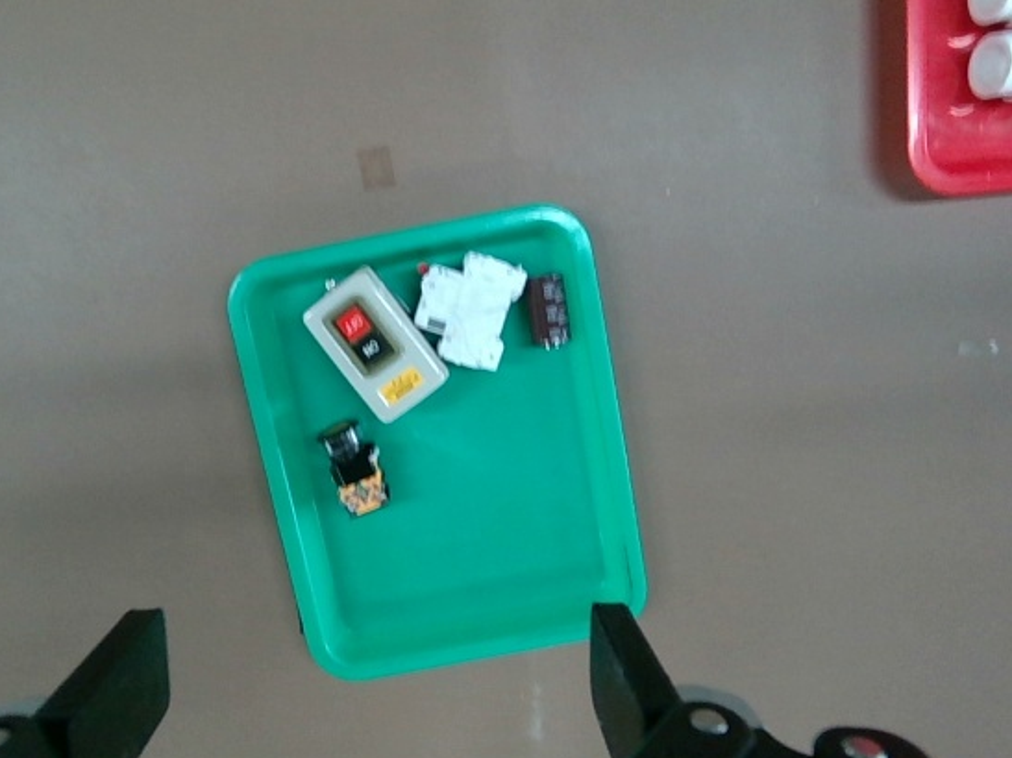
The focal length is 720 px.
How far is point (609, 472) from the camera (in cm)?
53.9
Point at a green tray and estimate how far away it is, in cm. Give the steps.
Location: (506, 529)
Edge pixels: (400, 232), (482, 657)
Size in the image = √((482 − 400)² + (657 − 232)²) = 433 px
Actual size ≈ 32.9 cm
Depth = focal length × actual size ÷ size in the image = 720 × 32.9 ÷ 433 = 54.7 cm
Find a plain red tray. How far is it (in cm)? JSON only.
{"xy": [959, 132], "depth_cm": 51.6}
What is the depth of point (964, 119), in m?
0.515
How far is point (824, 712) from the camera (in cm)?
58.6
